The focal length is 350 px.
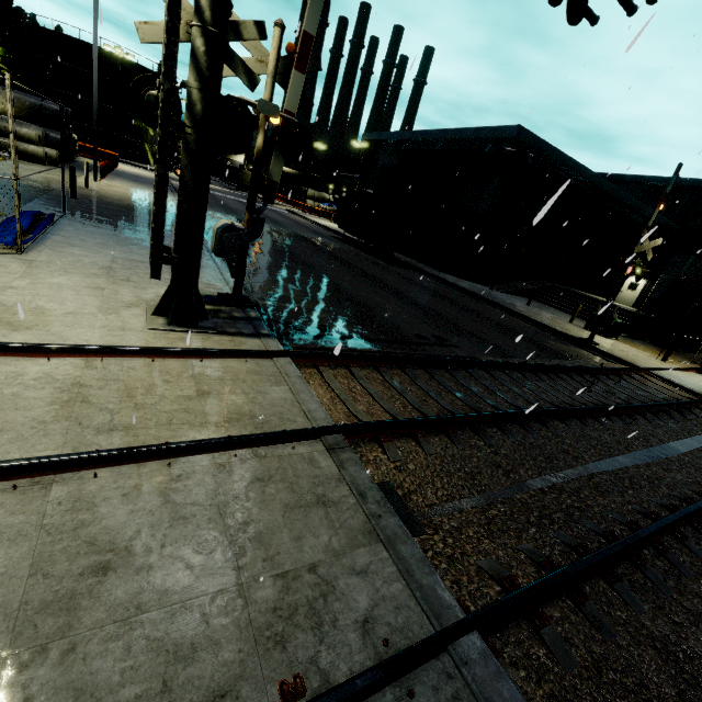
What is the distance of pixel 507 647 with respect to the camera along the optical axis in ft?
9.00

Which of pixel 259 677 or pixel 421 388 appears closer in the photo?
pixel 259 677

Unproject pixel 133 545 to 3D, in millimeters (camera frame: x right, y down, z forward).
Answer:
(-1598, 1429, 2576)

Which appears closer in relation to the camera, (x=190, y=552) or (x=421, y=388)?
(x=190, y=552)

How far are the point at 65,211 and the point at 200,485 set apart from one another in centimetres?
1222

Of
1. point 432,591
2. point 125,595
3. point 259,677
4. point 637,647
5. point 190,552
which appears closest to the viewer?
point 259,677

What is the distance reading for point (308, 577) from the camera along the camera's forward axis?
2.72 meters

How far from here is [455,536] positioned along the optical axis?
373cm

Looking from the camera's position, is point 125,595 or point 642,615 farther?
point 642,615

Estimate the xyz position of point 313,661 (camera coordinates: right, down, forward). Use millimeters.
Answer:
(-241, 1980, 2234)

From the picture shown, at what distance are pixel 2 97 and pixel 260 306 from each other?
98.3ft

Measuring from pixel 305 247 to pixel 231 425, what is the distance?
18.7 meters

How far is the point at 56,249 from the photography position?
7926 mm

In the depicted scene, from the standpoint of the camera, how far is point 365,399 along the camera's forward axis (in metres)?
5.87

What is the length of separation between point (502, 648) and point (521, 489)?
259 cm

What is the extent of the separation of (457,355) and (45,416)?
8.77 meters

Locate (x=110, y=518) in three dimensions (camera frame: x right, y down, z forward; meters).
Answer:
(-1.86, 1.29, 2.71)

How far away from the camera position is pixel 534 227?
98.8ft

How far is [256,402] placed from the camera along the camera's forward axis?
466 centimetres

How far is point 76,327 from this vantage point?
5121 mm

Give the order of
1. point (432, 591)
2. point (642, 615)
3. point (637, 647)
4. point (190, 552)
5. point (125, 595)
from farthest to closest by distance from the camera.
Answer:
point (642, 615) > point (637, 647) > point (432, 591) > point (190, 552) > point (125, 595)

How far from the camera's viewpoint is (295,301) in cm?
1037

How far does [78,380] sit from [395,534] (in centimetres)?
392
